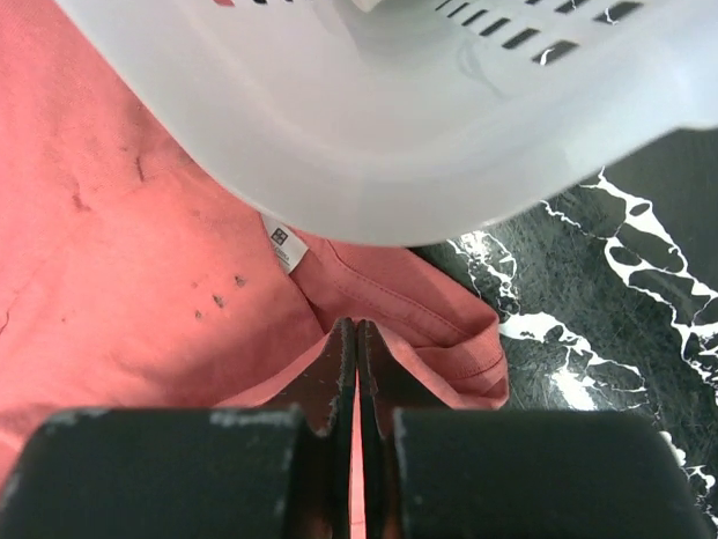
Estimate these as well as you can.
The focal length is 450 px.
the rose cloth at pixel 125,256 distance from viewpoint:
18.7 cm
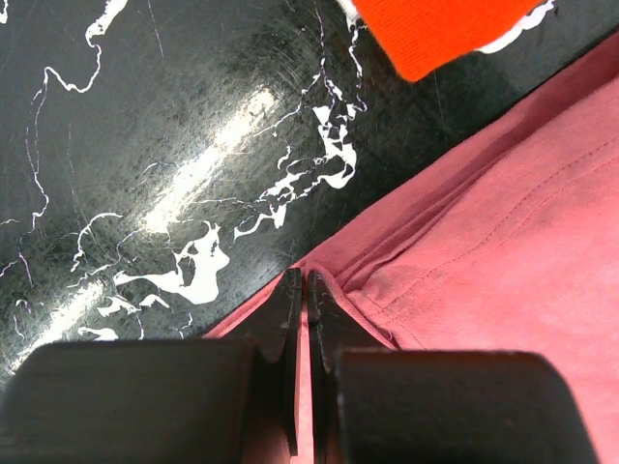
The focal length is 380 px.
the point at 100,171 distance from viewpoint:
15.5 cm
